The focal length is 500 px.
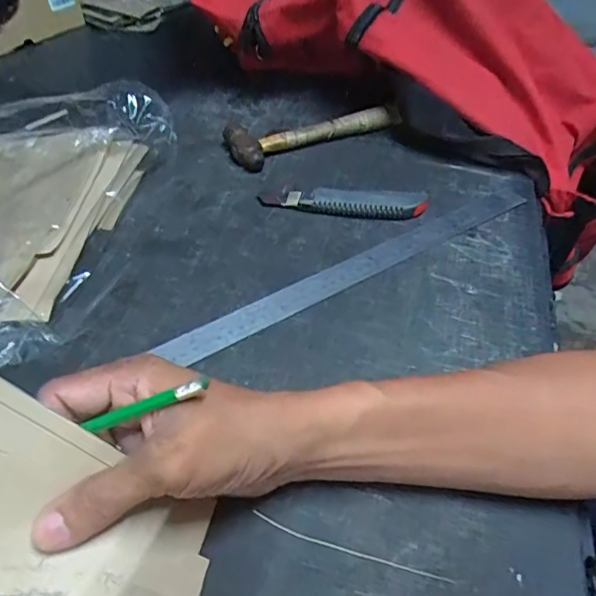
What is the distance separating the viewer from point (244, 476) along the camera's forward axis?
25.0cm

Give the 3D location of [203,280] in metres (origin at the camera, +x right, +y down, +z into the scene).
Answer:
(-0.082, -0.015, 0.435)

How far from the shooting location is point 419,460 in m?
0.284

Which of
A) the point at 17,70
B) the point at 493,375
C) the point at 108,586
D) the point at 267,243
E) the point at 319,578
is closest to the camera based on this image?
the point at 108,586

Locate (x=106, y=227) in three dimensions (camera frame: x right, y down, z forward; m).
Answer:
(-0.184, -0.067, 0.482)

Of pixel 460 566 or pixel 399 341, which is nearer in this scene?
pixel 460 566

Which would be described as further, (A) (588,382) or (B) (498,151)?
(B) (498,151)

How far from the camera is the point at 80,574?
0.782ft

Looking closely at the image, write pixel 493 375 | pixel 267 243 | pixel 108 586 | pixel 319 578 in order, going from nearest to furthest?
pixel 108 586 < pixel 319 578 < pixel 493 375 < pixel 267 243

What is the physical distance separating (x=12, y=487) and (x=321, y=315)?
24.1cm

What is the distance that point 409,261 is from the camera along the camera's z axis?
45.6 cm

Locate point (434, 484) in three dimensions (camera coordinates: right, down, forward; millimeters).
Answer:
(80, 109, 294)

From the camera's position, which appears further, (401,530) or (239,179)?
(239,179)

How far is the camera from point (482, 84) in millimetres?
672

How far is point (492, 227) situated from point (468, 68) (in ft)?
0.917

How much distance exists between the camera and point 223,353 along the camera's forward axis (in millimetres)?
376

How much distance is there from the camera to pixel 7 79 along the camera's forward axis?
0.826 meters

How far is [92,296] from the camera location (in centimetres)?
41.9

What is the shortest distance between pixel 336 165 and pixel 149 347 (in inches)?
11.80

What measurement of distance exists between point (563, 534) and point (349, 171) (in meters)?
0.394

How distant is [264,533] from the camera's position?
0.286 m

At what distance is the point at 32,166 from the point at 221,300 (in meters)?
0.266

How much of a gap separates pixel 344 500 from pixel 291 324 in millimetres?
142
